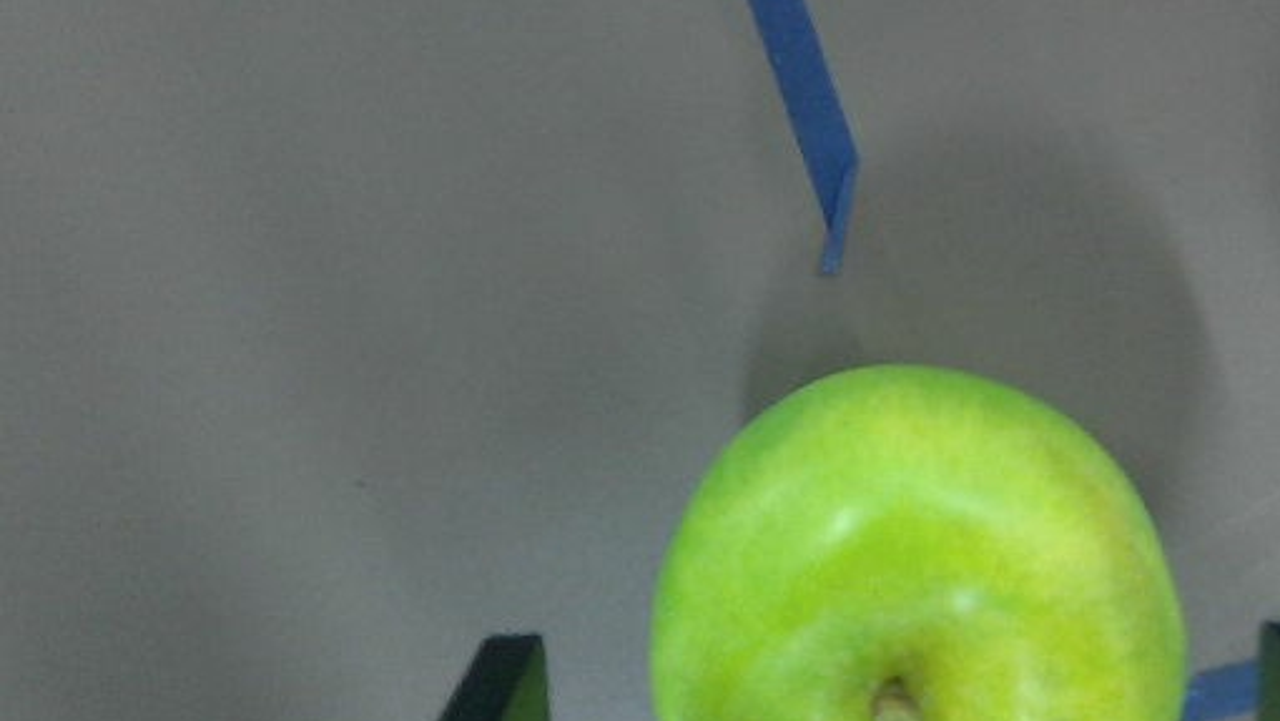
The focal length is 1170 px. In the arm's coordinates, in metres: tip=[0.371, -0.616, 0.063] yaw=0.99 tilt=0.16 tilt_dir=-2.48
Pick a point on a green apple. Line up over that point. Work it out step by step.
Green apple: at (917, 616)
Spot straight below the gripper: (895, 646)
Offset right in the image ≈ 0.003 m
Offset up in the image ≈ 0.004 m
Image right, in the arm's axes = (cos(yaw), sin(yaw)) = (cos(0.99), sin(0.99)) = (0.549, 0.836)
Image up, in the arm's axes = (-sin(yaw), cos(yaw)) = (-0.836, 0.549)
Move = offset right × image right + offset up × image up = 0.003 × (0.549, 0.836) + 0.004 × (-0.836, 0.549) = (-0.002, 0.005) m
New position = tip + move = (0.371, -0.616) + (-0.002, 0.005) = (0.369, -0.611) m
Distance to move = √((-0.002)² + 0.005²) = 0.005 m
Lined up to begin with (within 0.02 m)? 0.005 < 0.02, so yes
